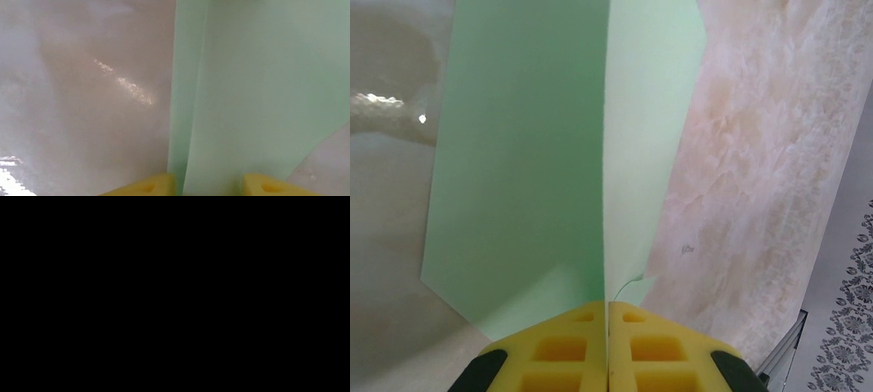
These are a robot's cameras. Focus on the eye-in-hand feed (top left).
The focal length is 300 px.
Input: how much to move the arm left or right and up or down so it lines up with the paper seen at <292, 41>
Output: 3.1 cm to the right and 3.5 cm up, then it's aligned.
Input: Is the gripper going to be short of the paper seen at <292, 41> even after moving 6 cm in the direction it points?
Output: No.
